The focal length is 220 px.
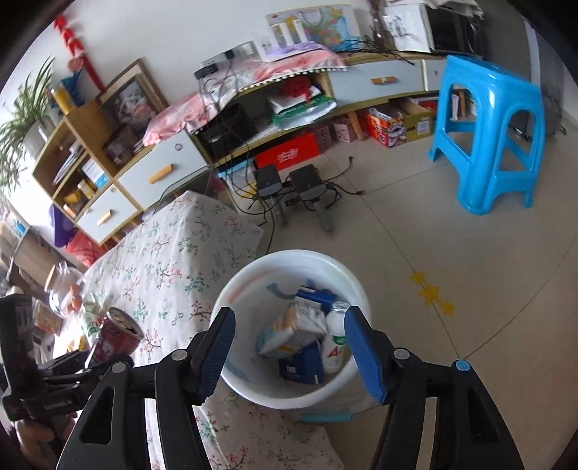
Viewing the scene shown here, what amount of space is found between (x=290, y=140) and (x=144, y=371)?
0.949 metres

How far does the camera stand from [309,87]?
713 mm

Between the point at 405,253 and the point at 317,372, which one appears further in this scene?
the point at 405,253

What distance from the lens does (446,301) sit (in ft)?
1.449

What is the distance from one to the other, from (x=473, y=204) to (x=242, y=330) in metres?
0.741

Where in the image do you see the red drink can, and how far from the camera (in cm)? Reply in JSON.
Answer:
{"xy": [116, 336], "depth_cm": 14.8}

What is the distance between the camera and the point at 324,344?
0.289 metres

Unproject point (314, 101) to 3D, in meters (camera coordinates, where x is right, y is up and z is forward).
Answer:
(0.090, 0.579, 0.696)

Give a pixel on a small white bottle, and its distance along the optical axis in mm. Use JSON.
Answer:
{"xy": [336, 347], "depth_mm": 282}

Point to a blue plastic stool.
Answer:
[495,140]

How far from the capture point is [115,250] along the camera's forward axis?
45.4 centimetres

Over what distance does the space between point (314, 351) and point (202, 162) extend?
0.763m

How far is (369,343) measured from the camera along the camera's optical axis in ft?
0.270

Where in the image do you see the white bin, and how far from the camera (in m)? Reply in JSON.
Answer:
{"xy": [253, 275], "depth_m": 0.293}

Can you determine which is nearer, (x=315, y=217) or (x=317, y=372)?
(x=317, y=372)

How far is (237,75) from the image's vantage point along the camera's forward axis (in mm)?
602

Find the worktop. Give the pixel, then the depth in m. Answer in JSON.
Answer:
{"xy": [173, 260], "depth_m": 0.339}

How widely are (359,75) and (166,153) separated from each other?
31.13 inches

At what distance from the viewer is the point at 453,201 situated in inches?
22.80

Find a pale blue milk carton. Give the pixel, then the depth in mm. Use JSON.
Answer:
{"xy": [293, 325], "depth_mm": 276}

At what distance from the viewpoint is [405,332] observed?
1.458ft

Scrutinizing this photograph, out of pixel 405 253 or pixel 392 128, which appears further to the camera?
pixel 392 128

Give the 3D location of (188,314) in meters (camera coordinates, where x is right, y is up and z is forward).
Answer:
(-0.136, -0.080, 0.267)
